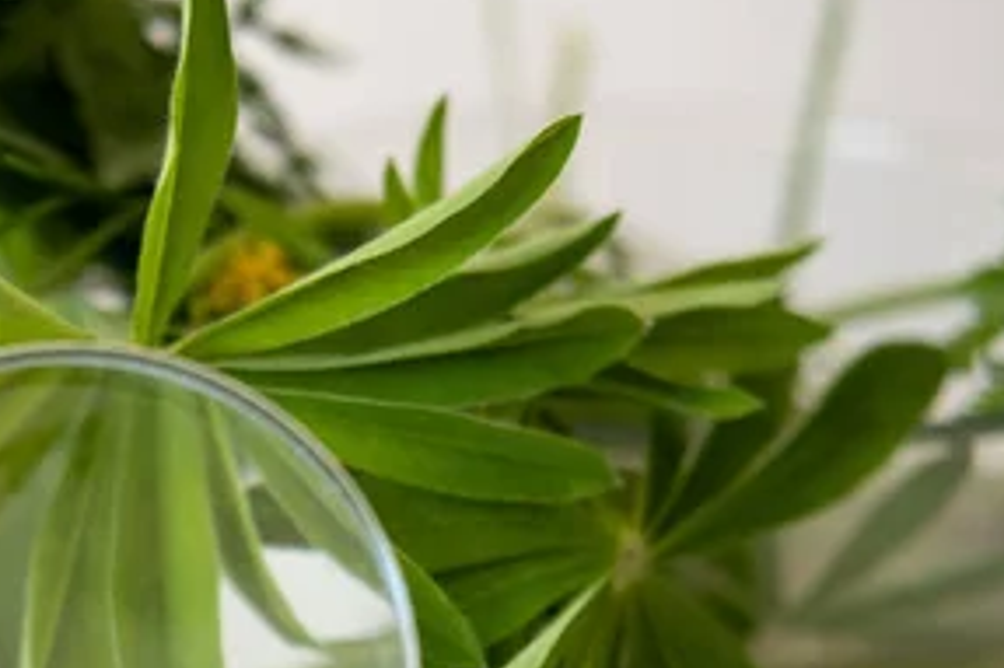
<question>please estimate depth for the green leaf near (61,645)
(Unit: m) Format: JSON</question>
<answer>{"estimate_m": 0.331}</answer>
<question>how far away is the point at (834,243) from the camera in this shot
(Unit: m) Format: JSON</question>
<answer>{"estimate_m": 0.488}</answer>
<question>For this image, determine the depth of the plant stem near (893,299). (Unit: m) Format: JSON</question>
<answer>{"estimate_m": 0.451}</answer>
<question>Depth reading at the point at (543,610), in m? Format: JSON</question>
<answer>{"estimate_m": 0.360}</answer>
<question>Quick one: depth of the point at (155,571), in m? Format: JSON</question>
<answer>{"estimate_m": 0.329}</answer>
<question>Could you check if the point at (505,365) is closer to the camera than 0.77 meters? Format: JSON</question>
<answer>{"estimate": true}</answer>
